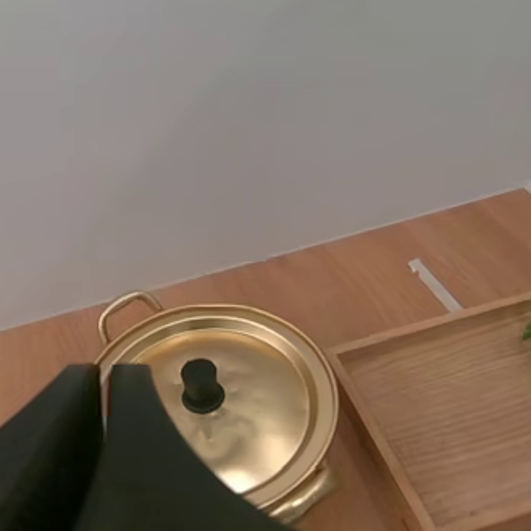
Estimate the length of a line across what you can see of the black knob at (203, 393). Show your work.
Actual span ≈ 3.4 cm
Endpoints: (203, 359), (203, 413)
Span in pixels = 413 − 359 = 54 px
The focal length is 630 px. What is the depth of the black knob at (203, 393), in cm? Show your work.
Distance from the camera = focal length × actual span / span in pixels = 630 × 3.4 / 54 = 39.7 cm
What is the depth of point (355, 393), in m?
0.452
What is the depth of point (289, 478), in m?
0.350
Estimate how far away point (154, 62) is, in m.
0.476
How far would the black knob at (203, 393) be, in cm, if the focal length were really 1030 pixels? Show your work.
Distance from the camera = focal length × actual span / span in pixels = 1030 × 3.4 / 54 = 64.9 cm
